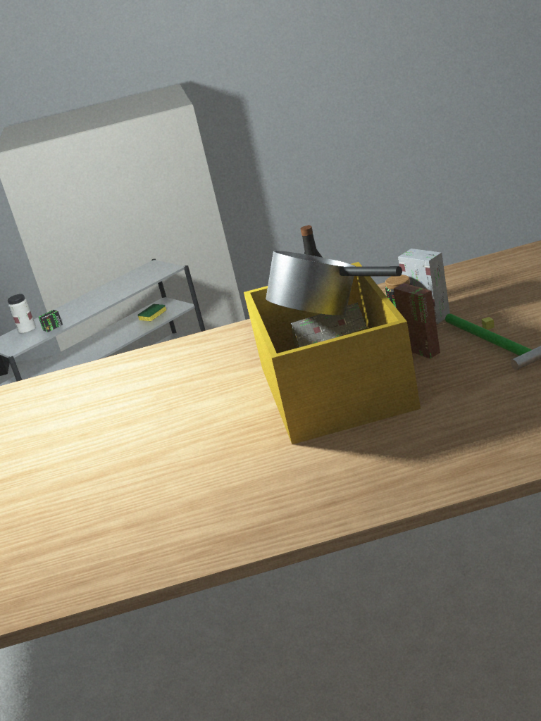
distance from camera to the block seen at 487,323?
233 centimeters
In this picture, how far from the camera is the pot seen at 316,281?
211 centimeters
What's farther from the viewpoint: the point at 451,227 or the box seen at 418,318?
the point at 451,227
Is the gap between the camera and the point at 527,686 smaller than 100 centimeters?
no
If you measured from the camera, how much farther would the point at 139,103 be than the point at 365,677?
137 centimeters
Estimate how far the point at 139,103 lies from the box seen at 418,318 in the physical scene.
225 centimeters
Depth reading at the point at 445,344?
231 centimeters
